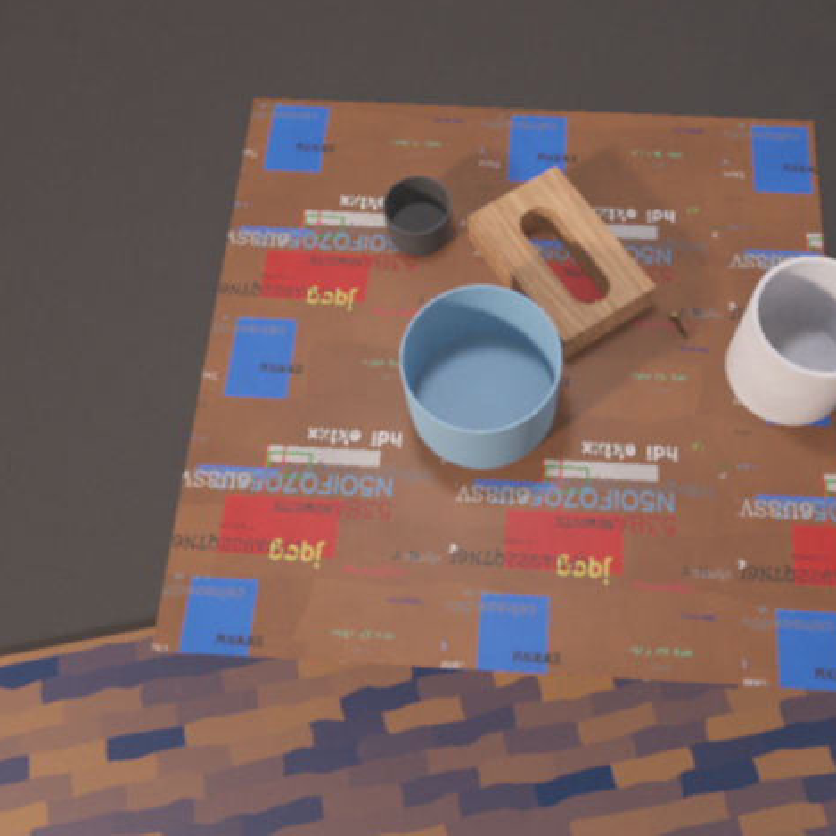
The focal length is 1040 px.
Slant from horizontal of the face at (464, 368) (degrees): 0
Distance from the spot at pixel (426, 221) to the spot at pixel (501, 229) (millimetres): 62
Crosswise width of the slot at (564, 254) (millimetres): 28
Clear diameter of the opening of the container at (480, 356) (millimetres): 94
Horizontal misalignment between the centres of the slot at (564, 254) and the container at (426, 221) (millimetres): 105
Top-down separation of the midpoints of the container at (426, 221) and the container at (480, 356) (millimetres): 136
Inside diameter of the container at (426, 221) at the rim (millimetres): 44
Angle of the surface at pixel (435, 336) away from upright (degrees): 1
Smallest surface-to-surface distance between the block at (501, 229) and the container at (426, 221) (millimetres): 12
